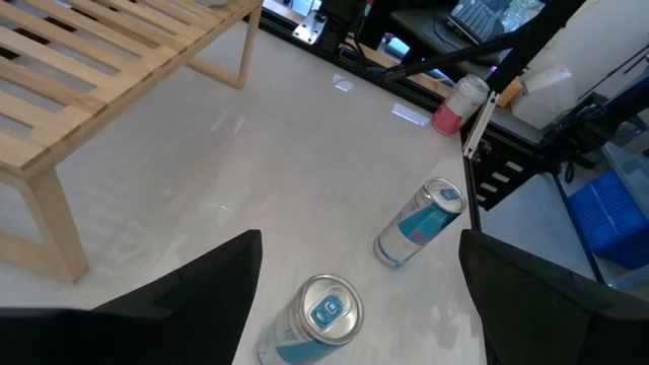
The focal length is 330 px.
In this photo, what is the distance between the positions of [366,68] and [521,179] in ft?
1.59

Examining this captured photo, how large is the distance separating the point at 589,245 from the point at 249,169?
274.9cm

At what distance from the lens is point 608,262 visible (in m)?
2.27

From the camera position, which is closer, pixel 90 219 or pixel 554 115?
pixel 90 219

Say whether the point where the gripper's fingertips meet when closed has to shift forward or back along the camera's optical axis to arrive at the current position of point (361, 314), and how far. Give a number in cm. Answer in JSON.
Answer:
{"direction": "forward", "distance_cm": 13.0}

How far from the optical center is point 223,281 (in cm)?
7.8

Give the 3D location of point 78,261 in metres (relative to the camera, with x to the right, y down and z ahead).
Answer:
(-0.217, 0.066, 0.284)

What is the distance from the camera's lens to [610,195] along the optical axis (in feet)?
7.83

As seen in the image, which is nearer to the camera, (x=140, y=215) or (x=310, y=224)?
(x=140, y=215)

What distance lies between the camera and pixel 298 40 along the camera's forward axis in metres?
0.72

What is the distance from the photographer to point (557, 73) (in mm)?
3204

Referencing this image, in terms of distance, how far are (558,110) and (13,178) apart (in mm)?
4154

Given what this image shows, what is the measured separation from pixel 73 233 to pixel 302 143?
0.34 meters

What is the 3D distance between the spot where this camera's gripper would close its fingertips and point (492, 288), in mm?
42

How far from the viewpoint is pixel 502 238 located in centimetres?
204.0

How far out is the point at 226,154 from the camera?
461 mm

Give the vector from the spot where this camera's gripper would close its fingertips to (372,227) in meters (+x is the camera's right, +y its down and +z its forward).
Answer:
(0.056, 0.041, 0.369)

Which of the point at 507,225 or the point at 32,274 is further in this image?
the point at 507,225

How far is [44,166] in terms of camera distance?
0.20 m

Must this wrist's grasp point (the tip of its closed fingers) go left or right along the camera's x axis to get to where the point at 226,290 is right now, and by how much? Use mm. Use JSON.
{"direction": "left", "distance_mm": 35}

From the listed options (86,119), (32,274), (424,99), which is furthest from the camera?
(424,99)

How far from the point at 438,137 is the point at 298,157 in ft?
1.16

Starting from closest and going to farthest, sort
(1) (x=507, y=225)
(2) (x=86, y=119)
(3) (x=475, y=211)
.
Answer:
(2) (x=86, y=119) → (3) (x=475, y=211) → (1) (x=507, y=225)

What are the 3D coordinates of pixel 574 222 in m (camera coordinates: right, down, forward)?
(1.934, 0.286, 2.544)

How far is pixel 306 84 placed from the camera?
0.65 meters

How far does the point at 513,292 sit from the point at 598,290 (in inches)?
0.66

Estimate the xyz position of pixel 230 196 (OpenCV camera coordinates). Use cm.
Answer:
(-12.4, 1.3, 42.1)
